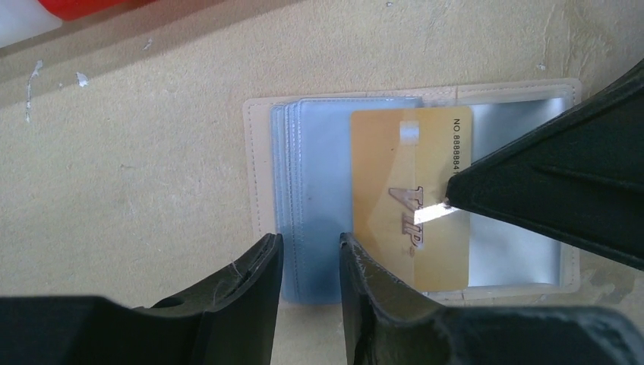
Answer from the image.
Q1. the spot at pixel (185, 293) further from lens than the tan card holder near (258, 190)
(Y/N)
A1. N.

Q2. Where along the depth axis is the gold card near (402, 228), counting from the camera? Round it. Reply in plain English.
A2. About 15 cm from the camera.

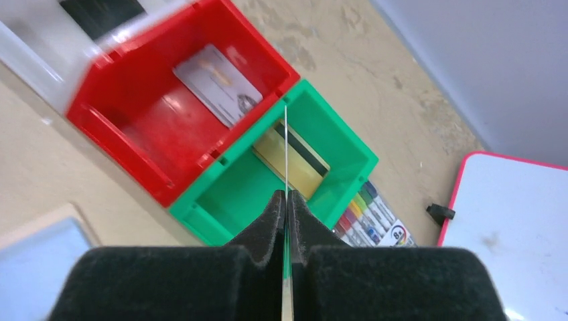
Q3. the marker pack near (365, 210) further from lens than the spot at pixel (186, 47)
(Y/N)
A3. Y.

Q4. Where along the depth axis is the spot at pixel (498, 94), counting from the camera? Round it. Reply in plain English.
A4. About 48 cm from the camera.

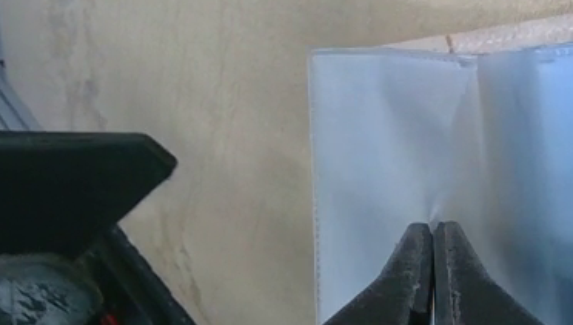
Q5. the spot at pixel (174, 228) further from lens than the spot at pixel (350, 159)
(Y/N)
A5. Y.

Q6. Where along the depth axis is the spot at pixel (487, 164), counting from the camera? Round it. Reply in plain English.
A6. About 15 cm from the camera.

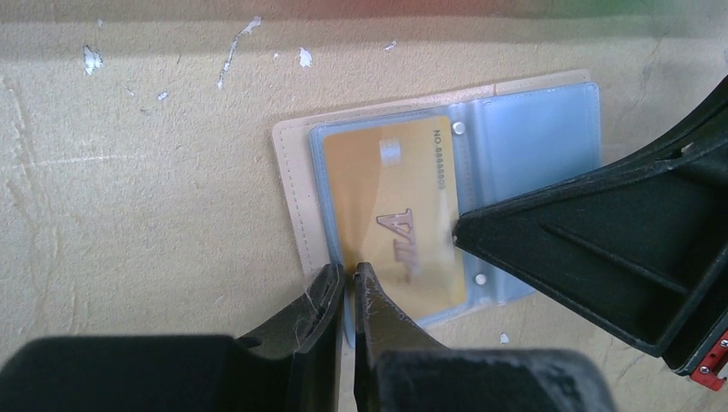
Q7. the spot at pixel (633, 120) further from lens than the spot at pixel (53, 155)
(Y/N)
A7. Y.

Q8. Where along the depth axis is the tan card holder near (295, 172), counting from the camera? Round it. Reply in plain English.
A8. About 15 cm from the camera.

